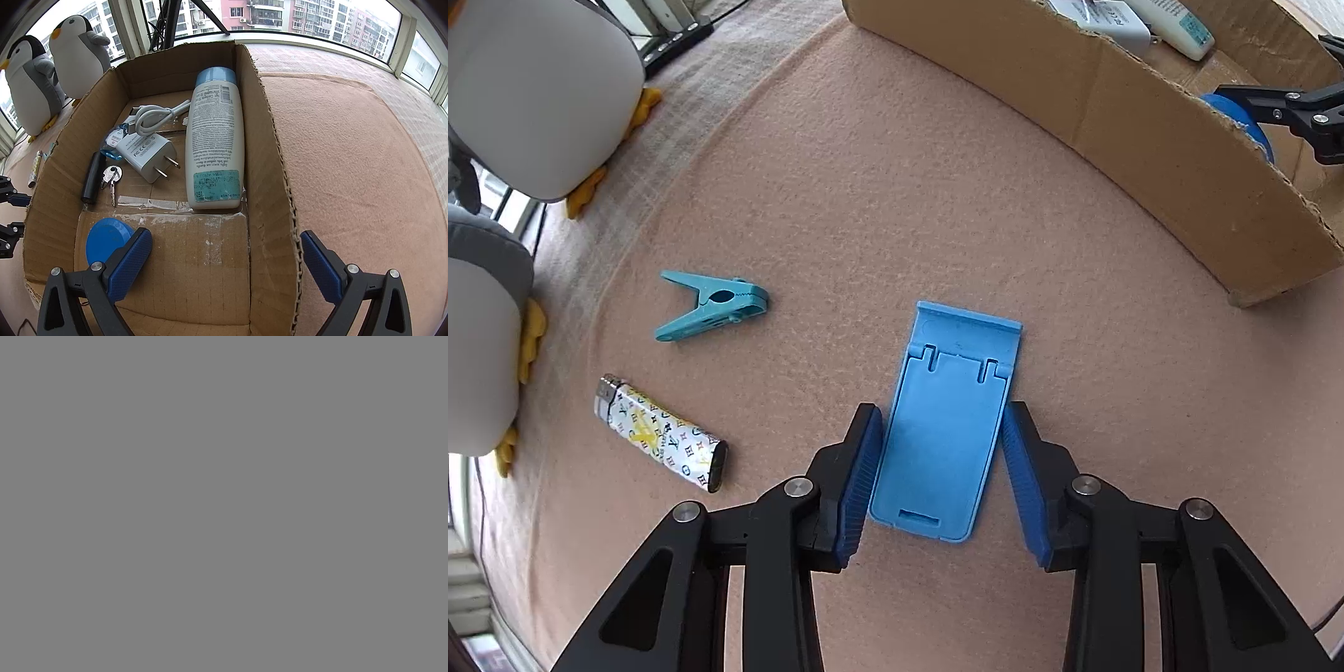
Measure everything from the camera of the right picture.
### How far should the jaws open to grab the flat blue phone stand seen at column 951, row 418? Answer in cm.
3.4 centimetres.

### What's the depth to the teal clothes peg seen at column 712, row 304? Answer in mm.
120 millimetres.

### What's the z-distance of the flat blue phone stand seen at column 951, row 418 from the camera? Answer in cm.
11.5 centimetres.

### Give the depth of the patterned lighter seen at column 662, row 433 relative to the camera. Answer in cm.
11.2 centimetres.

